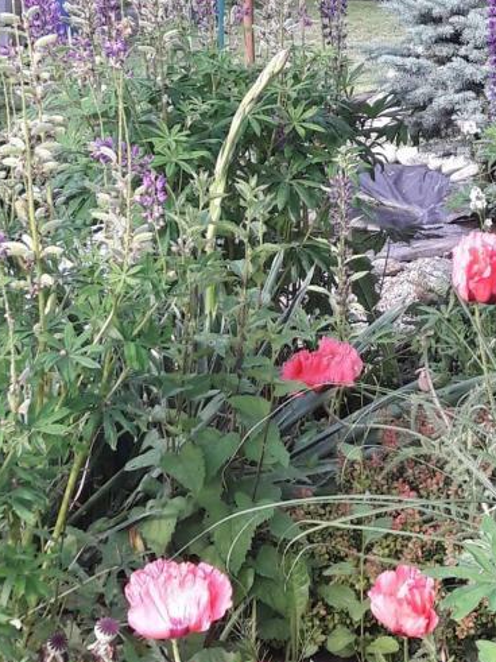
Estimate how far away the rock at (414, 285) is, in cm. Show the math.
Edge pixels: (379, 294), (451, 271)
Physical size: about 24.1 cm
Size in pixels = sqrt((451 - 379)^2 + (294 - 271)^2) = 76 px
Focal length: about 1160 px
Depth = focal length * physical size / size in pixels = 1160 * 24.1 / 76 = 367.8 cm
